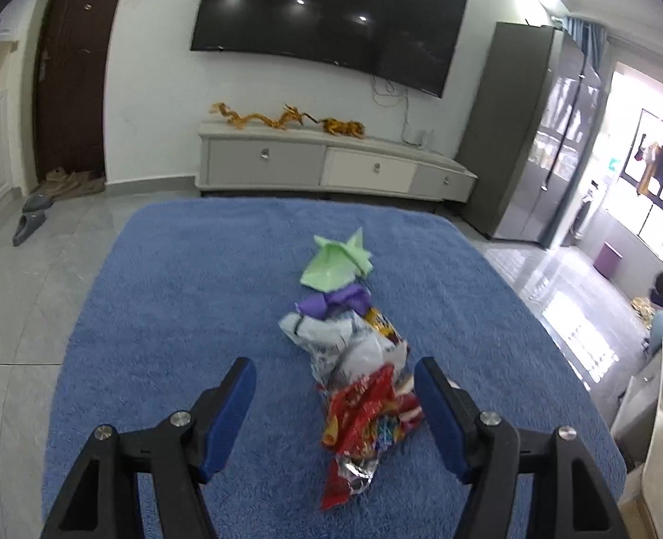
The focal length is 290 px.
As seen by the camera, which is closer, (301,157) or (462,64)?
(301,157)

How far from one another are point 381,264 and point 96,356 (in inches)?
13.76

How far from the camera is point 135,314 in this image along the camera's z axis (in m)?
0.23

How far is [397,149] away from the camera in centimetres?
162.1

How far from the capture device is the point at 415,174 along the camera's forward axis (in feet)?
5.59

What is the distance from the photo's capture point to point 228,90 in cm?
125.1

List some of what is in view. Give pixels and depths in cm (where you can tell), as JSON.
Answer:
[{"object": "large TV", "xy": [331, 20]}, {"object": "TV cabinet", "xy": [331, 166], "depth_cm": 148.5}, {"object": "white crumpled bag", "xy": [340, 344], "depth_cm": 20.6}, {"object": "green folded paper", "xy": [335, 264], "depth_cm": 30.7}, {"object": "red snack wrapper", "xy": [363, 419], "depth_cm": 15.3}, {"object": "purple wrapper", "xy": [335, 302], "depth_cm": 24.7}]

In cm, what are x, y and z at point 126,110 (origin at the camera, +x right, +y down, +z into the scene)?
(-110.1, -87.5, 107.6)

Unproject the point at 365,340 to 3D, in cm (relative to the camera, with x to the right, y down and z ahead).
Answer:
(2.5, 5.1, 20.5)

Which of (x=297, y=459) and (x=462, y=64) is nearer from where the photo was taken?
(x=297, y=459)

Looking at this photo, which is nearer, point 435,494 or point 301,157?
point 435,494

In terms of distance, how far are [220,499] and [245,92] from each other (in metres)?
1.65

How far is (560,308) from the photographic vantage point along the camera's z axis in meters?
1.41

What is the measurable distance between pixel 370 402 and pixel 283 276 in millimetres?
195

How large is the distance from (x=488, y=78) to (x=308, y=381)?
2422 millimetres

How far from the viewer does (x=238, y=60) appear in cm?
116.4

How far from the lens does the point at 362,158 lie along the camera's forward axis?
1.52m

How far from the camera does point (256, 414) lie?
0.19 m
